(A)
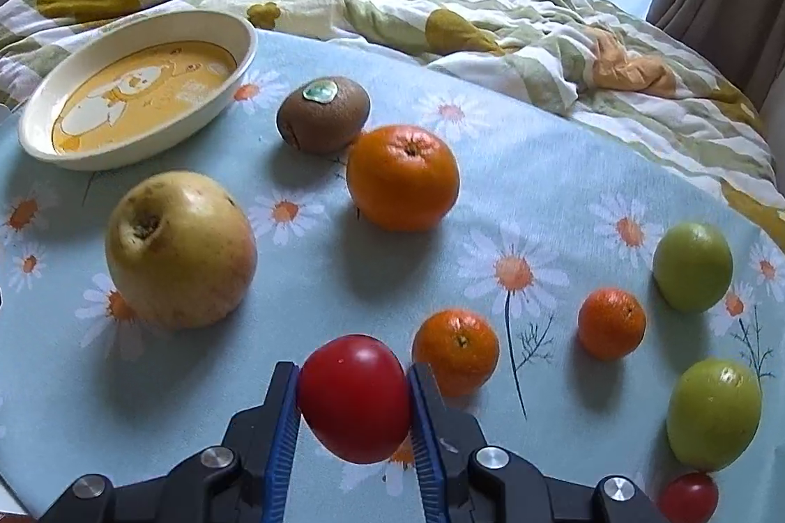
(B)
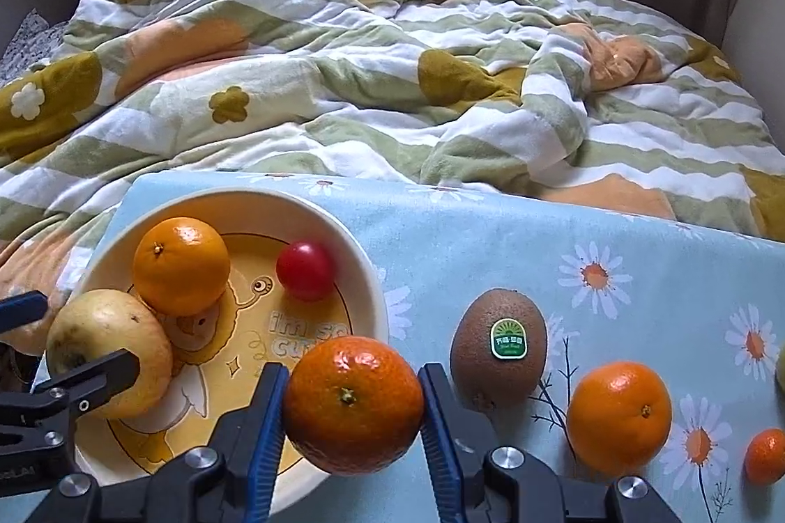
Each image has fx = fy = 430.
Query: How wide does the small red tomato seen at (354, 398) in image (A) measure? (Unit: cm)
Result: About 2.9 centimetres
